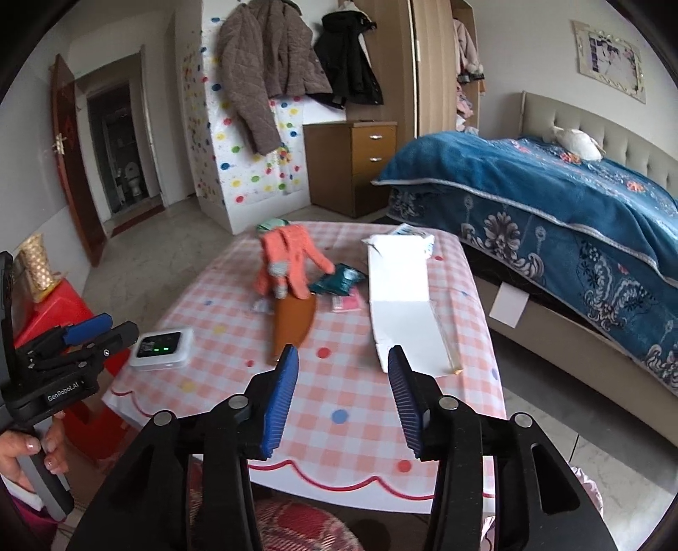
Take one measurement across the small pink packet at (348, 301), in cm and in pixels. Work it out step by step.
True size ≈ 4.3 cm
Edge pixels: (332, 309), (361, 296)
Size in the image = √((361 - 332)² + (309 - 296)²) = 32 px
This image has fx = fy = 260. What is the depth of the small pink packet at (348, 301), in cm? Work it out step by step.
Distance from the camera = focal length · true size / size in the image = 260 · 4.3 / 32 = 34.9 cm
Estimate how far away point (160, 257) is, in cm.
141.8
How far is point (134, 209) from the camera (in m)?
2.73
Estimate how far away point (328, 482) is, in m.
0.17
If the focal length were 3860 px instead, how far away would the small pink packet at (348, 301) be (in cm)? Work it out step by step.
Distance from the camera = focal length · true size / size in the image = 3860 · 4.3 / 32 = 518.7 cm
